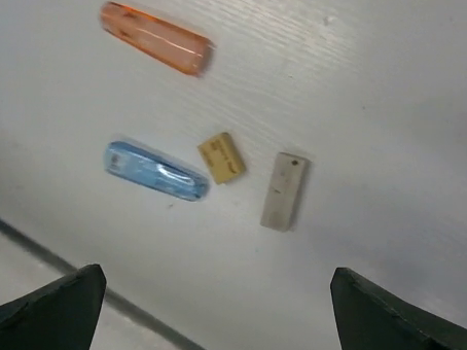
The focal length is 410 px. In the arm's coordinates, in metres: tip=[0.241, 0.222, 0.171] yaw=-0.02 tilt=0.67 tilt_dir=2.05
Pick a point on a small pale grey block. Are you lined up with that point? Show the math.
Small pale grey block: pixel (282, 199)
Where the gripper would land, going straight down: (302, 192)
Error right in the picture ≈ -0.012 m
Error up in the picture ≈ -0.004 m
Picture right, in the arm's axes = (cos(yaw), sin(yaw)) = (cos(-0.02), sin(-0.02)) = (1.000, -0.020)
Picture up, in the arm's axes = (-sin(yaw), cos(yaw)) = (0.020, 1.000)
Move = error right × picture right + error up × picture up = -0.012 × (1.000, -0.020) + (-0.004) × (0.020, 1.000) = (-0.012, -0.004) m
Target = tip + move = (0.241, 0.222) + (-0.012, -0.004) = (0.229, 0.218) m
Distance to move = √((-0.012)² + (-0.004)²) = 0.013 m
Lined up (within 0.02 m)? 0.013 < 0.02, so yes
